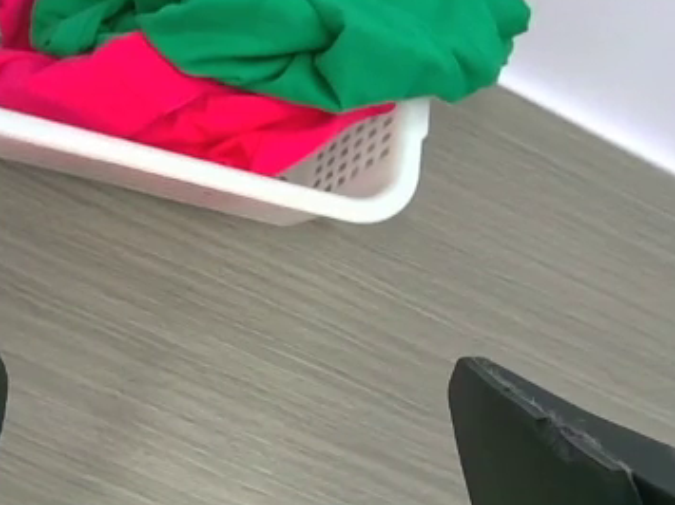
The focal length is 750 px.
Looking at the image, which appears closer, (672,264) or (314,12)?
(314,12)

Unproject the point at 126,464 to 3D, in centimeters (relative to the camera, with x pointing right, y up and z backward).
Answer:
(-11.7, -11.7, -39.8)

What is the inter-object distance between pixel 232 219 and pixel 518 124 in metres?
0.254

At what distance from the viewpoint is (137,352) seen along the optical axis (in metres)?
0.424

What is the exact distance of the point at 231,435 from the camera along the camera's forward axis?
42.6 cm

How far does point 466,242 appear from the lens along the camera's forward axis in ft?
1.778

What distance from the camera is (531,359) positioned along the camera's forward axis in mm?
524

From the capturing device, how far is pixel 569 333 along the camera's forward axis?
1.786 feet

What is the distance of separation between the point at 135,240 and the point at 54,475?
147 millimetres

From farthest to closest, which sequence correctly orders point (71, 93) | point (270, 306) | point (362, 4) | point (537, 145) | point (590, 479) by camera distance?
1. point (537, 145)
2. point (270, 306)
3. point (362, 4)
4. point (71, 93)
5. point (590, 479)

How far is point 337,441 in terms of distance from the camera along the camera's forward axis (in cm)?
44.9

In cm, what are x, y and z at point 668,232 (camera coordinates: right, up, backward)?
(25.8, 1.5, -61.9)

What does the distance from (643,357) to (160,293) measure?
35.0 centimetres

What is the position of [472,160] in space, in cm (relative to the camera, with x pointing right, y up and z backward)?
(9.9, 6.8, -57.3)

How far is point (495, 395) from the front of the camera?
5.07 inches

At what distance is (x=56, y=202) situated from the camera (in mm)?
440

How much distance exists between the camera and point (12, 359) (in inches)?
15.58

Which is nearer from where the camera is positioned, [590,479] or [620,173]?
[590,479]

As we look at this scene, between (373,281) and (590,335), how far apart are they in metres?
0.167

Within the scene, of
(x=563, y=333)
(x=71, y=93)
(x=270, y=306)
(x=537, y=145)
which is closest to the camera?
(x=71, y=93)

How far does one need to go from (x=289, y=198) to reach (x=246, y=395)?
0.430 ft

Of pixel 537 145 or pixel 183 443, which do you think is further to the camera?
pixel 537 145

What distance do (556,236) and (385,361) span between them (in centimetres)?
18.0
